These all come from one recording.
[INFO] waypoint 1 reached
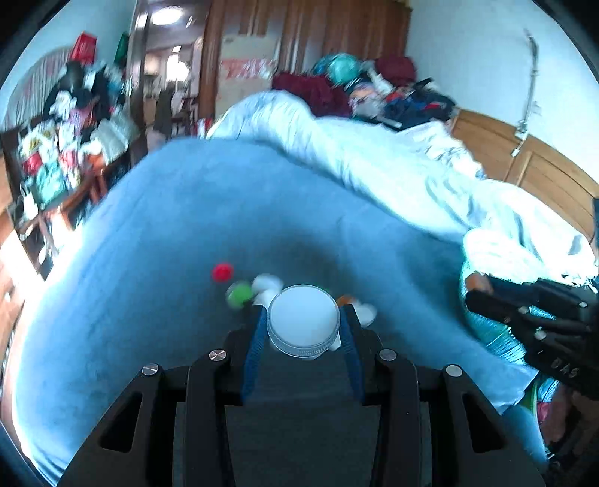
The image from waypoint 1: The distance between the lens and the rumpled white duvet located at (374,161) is 74.7 cm.
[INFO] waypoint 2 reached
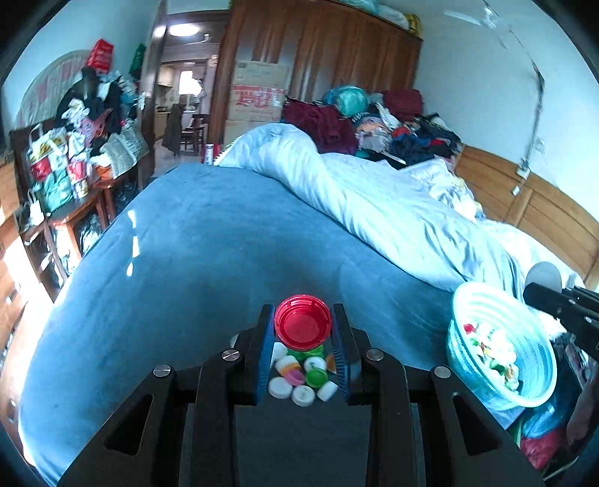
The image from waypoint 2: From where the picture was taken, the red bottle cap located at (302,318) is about 11.2 cm away.
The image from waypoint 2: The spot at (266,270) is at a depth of 50.7 cm.
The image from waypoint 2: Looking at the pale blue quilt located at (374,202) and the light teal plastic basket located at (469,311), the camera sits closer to the light teal plastic basket.
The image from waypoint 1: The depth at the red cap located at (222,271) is 34.0 cm.
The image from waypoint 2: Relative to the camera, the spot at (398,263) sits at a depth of 65.1 cm.
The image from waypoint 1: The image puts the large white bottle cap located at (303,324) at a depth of 11.2 cm.
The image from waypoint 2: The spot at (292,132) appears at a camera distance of 106.0 cm.
